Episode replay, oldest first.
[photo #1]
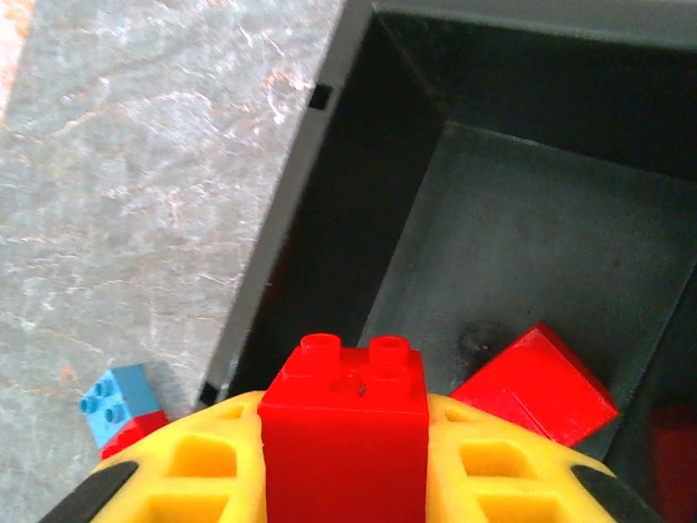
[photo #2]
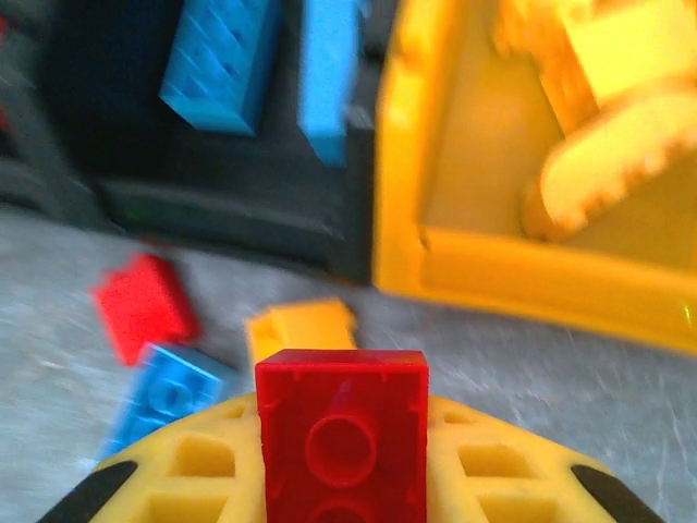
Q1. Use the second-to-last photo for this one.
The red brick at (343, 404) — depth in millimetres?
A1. From where the picture was taken, the red brick at (343, 404) is about 74 millimetres away.

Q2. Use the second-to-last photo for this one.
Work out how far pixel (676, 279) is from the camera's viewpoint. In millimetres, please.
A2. The camera's distance to pixel (676, 279) comes out to 137 millimetres.

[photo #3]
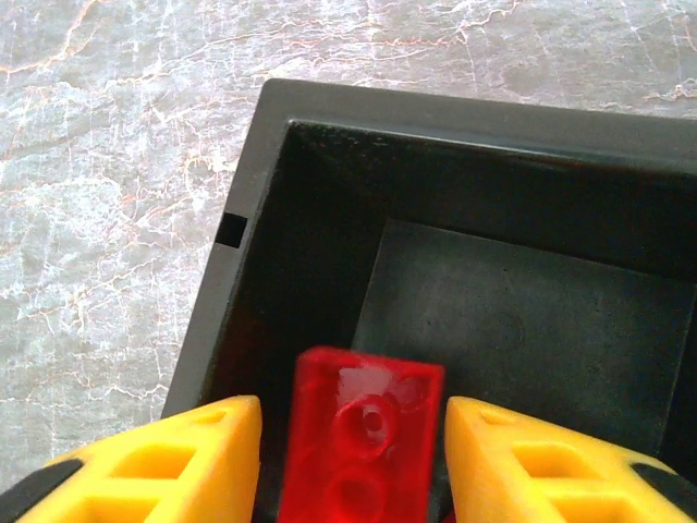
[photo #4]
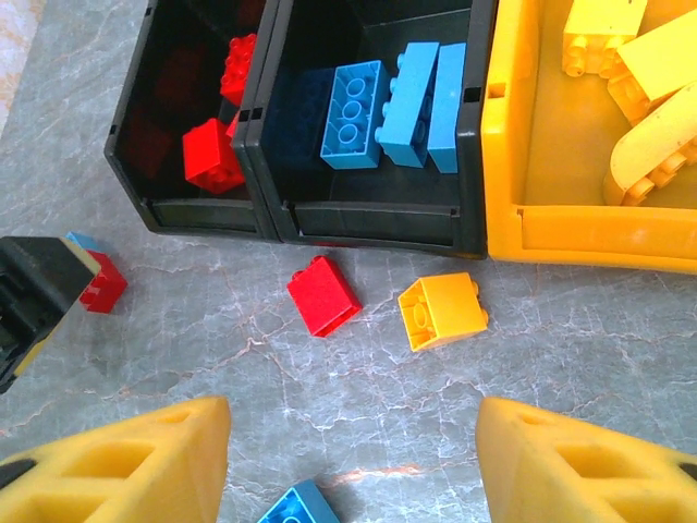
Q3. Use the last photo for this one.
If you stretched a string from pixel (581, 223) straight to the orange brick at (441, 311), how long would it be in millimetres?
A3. The 3D distance between pixel (581, 223) and the orange brick at (441, 311) comes to 73 millimetres.

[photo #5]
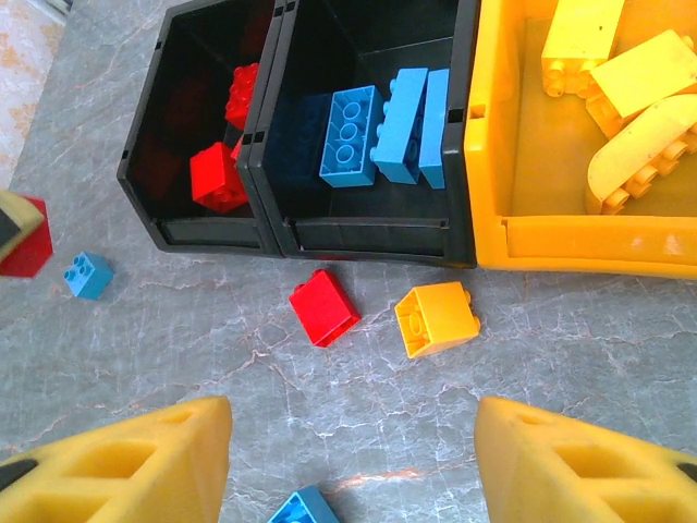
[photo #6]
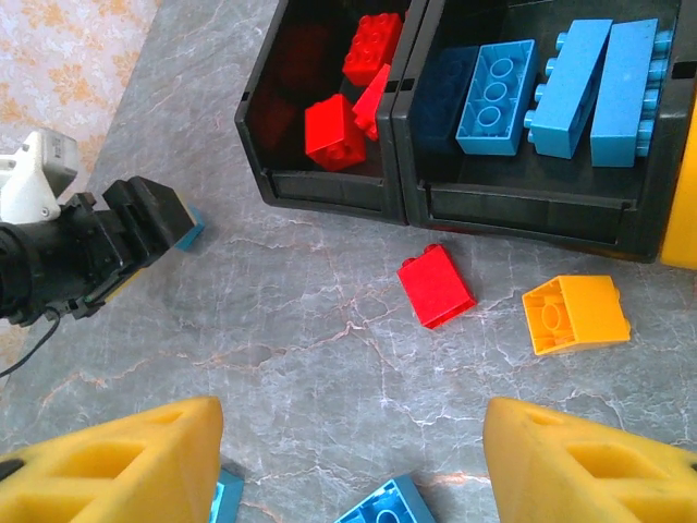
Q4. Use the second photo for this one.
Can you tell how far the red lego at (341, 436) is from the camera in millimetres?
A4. Judging by eye, the red lego at (341, 436) is 72 millimetres from the camera.

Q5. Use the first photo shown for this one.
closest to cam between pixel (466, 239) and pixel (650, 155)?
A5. Comparing pixel (466, 239) and pixel (650, 155), the smaller distance from the camera belongs to pixel (650, 155).

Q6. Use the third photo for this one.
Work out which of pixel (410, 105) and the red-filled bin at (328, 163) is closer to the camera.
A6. Measured from the camera, the closer of pixel (410, 105) and the red-filled bin at (328, 163) is pixel (410, 105).

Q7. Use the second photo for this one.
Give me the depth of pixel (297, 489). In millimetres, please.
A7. The range from the camera to pixel (297, 489) is 71 millimetres.

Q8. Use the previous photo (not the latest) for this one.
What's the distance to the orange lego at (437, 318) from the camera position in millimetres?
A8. The distance between the lens and the orange lego at (437, 318) is 221 millimetres.

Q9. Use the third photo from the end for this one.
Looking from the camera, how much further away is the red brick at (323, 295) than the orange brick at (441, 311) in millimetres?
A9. Along the optical axis, the red brick at (323, 295) is offset behind the orange brick at (441, 311) by 45 millimetres.

